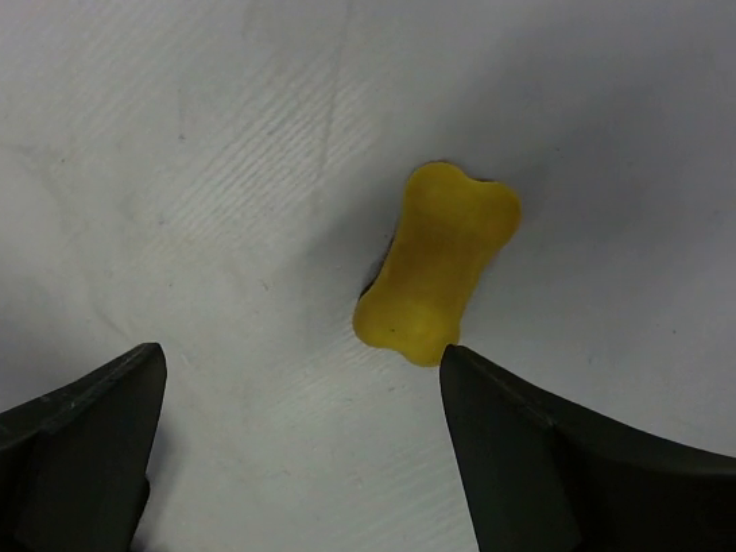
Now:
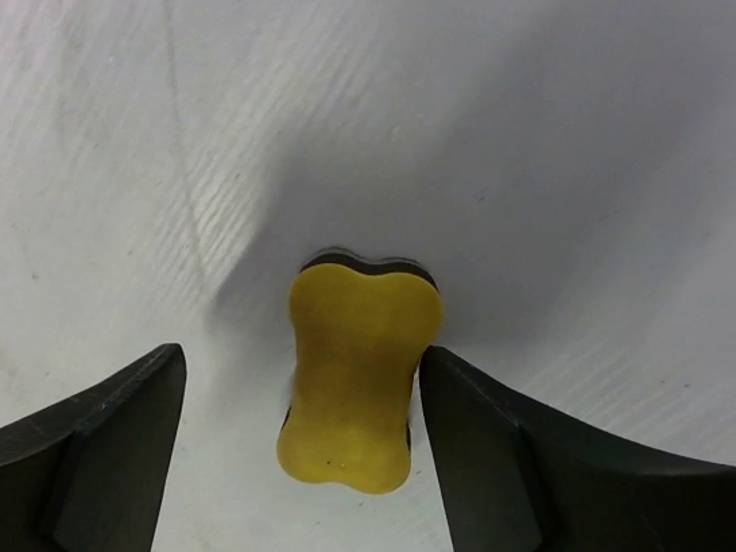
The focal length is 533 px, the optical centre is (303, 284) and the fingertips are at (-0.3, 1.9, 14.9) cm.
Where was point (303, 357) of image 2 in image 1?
[401, 236]
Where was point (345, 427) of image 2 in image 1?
[416, 303]
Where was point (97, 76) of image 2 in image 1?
out of view
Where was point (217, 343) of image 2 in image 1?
[317, 223]
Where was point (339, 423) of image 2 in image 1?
[411, 298]
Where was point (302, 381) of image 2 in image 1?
[394, 256]
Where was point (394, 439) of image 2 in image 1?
[452, 321]
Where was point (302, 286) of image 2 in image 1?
[421, 176]
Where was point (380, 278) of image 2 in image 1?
[481, 184]
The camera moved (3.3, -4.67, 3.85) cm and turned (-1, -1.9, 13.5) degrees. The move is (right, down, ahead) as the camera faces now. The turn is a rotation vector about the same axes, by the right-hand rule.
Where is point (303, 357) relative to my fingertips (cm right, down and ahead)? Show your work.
Match in image 1: (401, 236)
Lens distortion: small
Without the rotation = (401, 236) rotated by (1, 1.9, -13.5) degrees = (404, 203)
Disparity in y = 203 - 357 = -154 px
Pixels from centre = 203 - 284 = -81 px
Depth = (focal length * move down - pixels from centre * move ahead) / disparity = (533 * (-4.67) - (-81) * 3.85) / (-154) = (-2489.11 - (-311.85)) / (-154) = -2177.26 / (-154) = 14.1 cm
Right of the camera = (x - centre x) * depth / focal length = (303 - 303) * 14.1 / 533 = 0.0 cm
Down from the camera = (y - centre y) * depth / focal length = (357 - 284) * 14.1 / 533 = 1.9 cm
From the fingertips = (right, down, depth) - fingertips = (0.0, 1.9, 14.1) - (-0.3, 1.9, 14.9) = (0.3, 0.0, -0.8) cm
Between the fingers? yes
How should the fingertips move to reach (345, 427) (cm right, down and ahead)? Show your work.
Match in image 1: (416, 303)
Lens distortion: small
Without the rotation = (416, 303) rotated by (1, 1.9, -13.5) degrees = (435, 265)
Disparity in y = 265 - 427 = -162 px
Pixels from centre = 265 - 284 = -19 px
Depth = (focal length * move down - pixels from centre * move ahead) / disparity = (533 * (-4.67) - (-19) * 3.85) / (-162) = (-2489.11 - (-73.15)) / (-162) = -2415.96 / (-162) = 14.9 cm
Right of the camera = (x - centre x) * depth / focal length = (345 - 303) * 14.9 / 533 = 1.2 cm
Down from the camera = (y - centre y) * depth / focal length = (427 - 284) * 14.9 / 533 = 4.0 cm
From the fingertips = (right, down, depth) - fingertips = (1.2, 4.0, 14.9) - (-0.3, 1.9, 14.9) = (1.5, 2.1, 0.0) cm
Between the fingers? maybe
